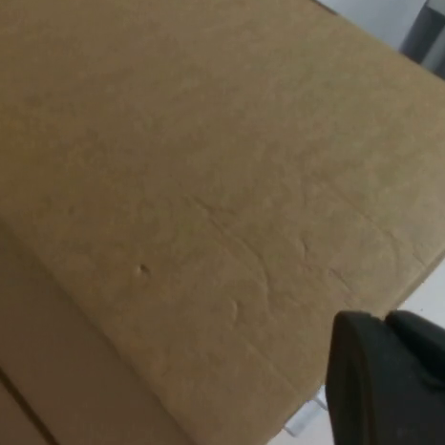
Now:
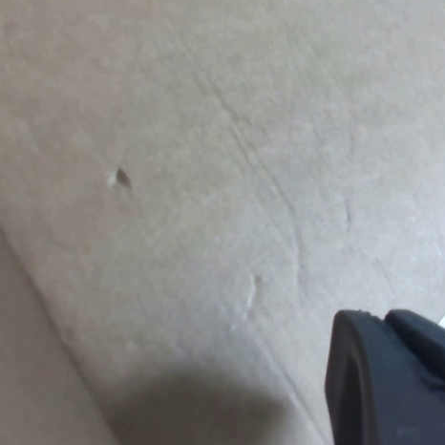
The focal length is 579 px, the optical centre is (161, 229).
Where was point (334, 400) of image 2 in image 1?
on the gripper
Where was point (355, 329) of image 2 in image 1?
on the gripper
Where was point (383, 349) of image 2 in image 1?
on the gripper
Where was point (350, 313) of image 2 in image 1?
on the gripper
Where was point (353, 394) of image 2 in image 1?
on the gripper
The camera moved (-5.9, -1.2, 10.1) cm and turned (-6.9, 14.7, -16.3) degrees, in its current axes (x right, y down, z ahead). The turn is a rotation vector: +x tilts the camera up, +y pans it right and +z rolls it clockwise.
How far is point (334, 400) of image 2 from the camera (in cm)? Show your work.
Same point in image 1: it moves with the camera, so can't triangulate
Depth by eye ≈ 11.3 cm
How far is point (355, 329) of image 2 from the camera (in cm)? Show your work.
Same point in image 1: it moves with the camera, so can't triangulate
Depth by eye ≈ 10.5 cm
